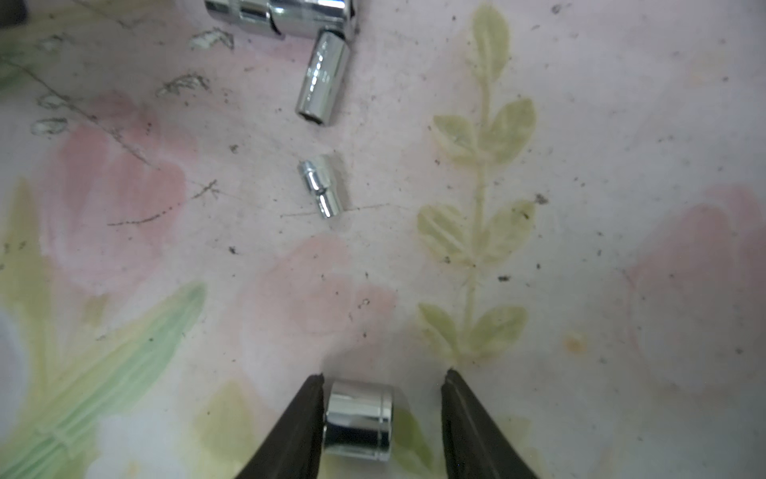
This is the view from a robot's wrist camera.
the short wide socket at (359, 418) width across:
22 millimetres
distance the small stepped socket at (320, 188) to the short wide socket at (359, 418):
72 millimetres
